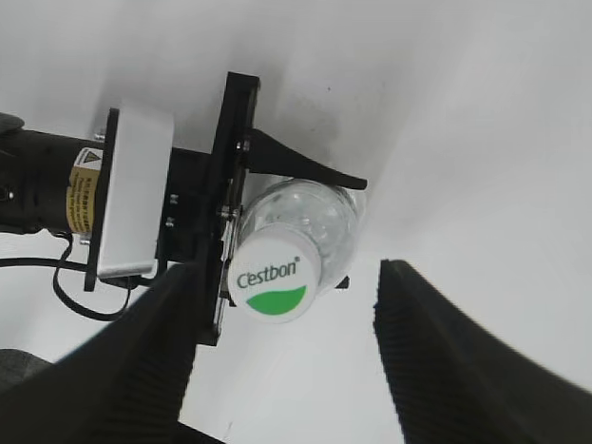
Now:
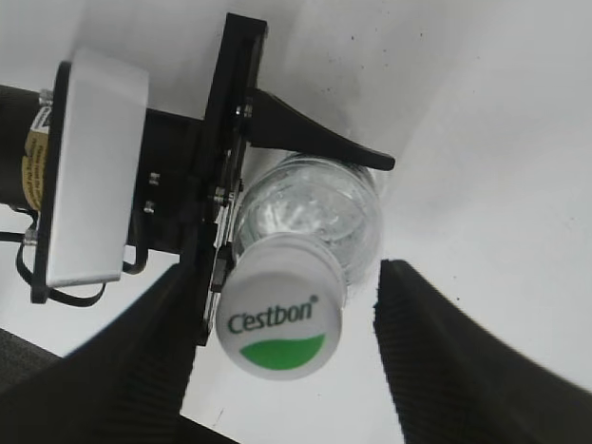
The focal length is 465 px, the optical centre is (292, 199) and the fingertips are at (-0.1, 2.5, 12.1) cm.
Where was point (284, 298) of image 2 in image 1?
[276, 259]
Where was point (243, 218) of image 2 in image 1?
[246, 224]
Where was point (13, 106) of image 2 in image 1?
[59, 148]
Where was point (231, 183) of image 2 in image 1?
[234, 203]
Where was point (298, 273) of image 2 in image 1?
[288, 241]
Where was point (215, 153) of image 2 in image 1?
[220, 180]
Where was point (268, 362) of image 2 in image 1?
[266, 309]
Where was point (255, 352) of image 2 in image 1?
[256, 301]
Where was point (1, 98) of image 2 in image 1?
[48, 142]
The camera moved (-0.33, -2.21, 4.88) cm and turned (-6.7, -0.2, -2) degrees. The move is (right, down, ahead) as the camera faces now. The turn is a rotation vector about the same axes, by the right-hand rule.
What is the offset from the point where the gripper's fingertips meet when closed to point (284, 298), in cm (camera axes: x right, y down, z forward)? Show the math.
Match in image 1: (276, 259)
Lens distortion: small
Without the rotation = (276, 259) rotated by (6.7, 0.2, 2) degrees = (277, 204)
Shift in y = 204 − 298 = -94 px
Pixels from centre = 204 − 199 = 5 px
Depth = (focal length × move down − pixels from centre × move ahead) / shift = (465 × (-2.21) − 5 × 4.88) / (-94) = (-1027.65 − 24.4) / (-94) = -1052.05 / (-94) = 11.2 cm
Right of the camera = (x − centre x) × depth / focal length = (284 − 292) × 11.2 / 465 = -0.2 cm
Down from the camera = (y − centre y) × depth / focal length = (298 − 199) × 11.2 / 465 = 2.4 cm
From the fingertips = (right, down, depth) − fingertips = (-0.2, 2.4, 11.2) − (-0.1, 2.5, 12.1) = (-0.1, -0.1, -0.9) cm
If I closed now, would that point be between the fingertips? yes
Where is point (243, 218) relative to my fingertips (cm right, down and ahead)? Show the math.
Match in image 1: (246, 224)
Lens distortion: small
Without the rotation = (246, 224) rotated by (6.7, 0.2, 2) degrees = (248, 168)
Shift in y = 168 − 218 = -50 px
Pixels from centre = 168 − 199 = -31 px
Depth = (focal length × move down − pixels from centre × move ahead) / shift = (465 × (-2.21) − (-31) × 4.88) / (-50) = (-1027.65 − (-151.28)) / (-50) = -876.37 / (-50) = 17.5 cm
Right of the camera = (x − centre x) × depth / focal length = (243 − 292) × 17.5 / 465 = -1.8 cm
Down from the camera = (y − centre y) × depth / focal length = (218 − 199) × 17.5 / 465 = 0.7 cm
From the fingertips = (right, down, depth) − fingertips = (-1.8, 0.7, 17.5) − (-0.1, 2.5, 12.1) = (-1.7, -1.8, 5.4) cm
If I closed now, would that point be between the fingertips? no
